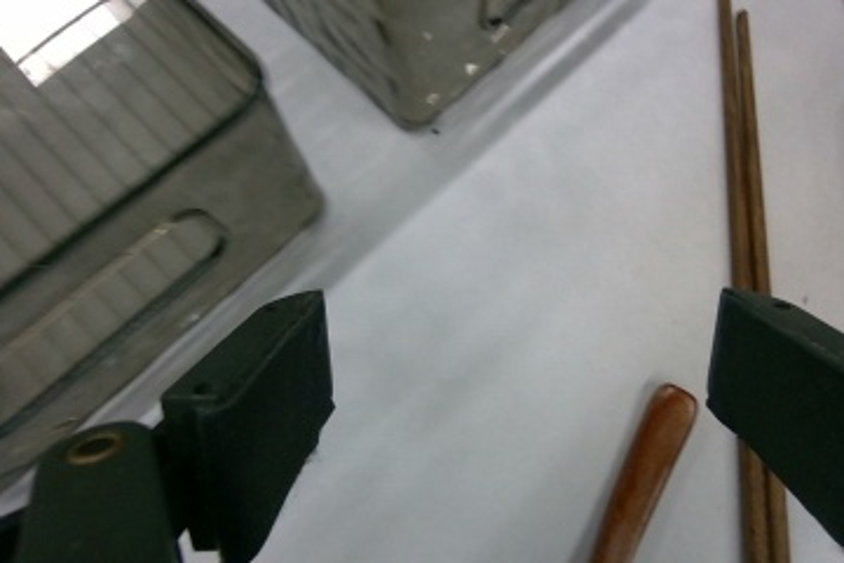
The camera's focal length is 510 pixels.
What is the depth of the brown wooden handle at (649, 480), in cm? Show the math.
Physical size ≈ 1.5 cm
Endpoints: (624, 469), (665, 487)
Size in pixels = √((665 - 624)² + (487 - 469)²) = 45 px
Distance from the camera = focal length · physical size / size in pixels = 510 · 1.5 / 45 = 17.0 cm
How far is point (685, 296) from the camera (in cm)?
19.3
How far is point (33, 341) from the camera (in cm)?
11.9
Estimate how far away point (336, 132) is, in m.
0.198
